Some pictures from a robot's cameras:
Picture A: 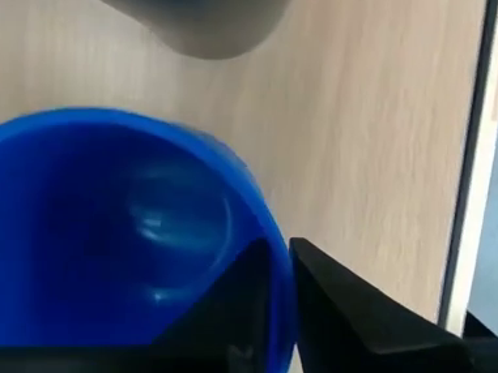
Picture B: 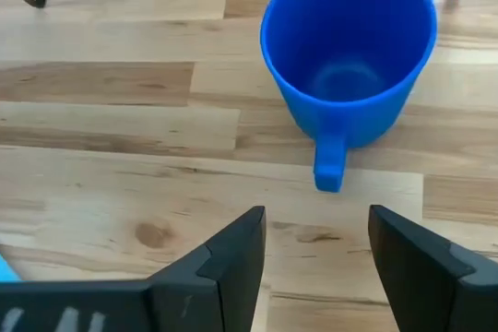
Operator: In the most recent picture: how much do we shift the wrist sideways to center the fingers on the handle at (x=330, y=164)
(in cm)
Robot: right by 0.8 cm
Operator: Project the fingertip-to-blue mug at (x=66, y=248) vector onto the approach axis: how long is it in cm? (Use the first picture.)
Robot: 1.9 cm
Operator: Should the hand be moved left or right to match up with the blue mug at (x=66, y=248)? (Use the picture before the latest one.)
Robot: left
